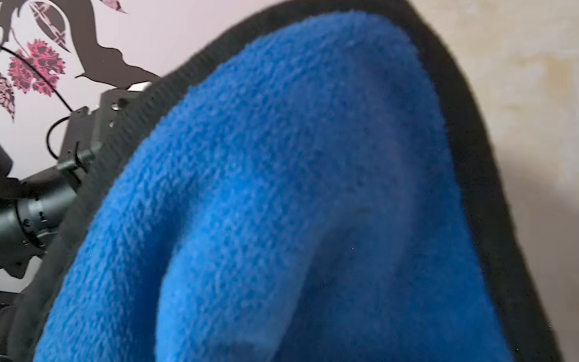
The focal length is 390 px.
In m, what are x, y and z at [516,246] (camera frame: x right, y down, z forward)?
(0.050, 0.014, 0.106)

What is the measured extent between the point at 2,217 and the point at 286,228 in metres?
0.270

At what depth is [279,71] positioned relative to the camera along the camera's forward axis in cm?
7.5

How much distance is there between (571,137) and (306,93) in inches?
16.80

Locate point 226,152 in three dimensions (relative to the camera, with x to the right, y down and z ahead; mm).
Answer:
(-12, -5, 73)

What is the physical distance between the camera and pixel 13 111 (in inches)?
21.15

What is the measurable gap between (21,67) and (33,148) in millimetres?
128

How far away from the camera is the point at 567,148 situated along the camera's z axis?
0.419m

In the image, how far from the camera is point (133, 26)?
568 mm

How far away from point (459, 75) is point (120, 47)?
0.592 m

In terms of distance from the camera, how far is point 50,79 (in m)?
0.544

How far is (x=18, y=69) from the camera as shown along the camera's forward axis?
517mm

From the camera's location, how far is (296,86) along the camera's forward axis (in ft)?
0.248

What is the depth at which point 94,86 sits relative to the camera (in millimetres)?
578

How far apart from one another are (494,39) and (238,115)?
23.56 inches

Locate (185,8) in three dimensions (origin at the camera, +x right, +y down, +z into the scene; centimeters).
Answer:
(-16.7, -25.8, 59.0)

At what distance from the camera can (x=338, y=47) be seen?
0.078 meters
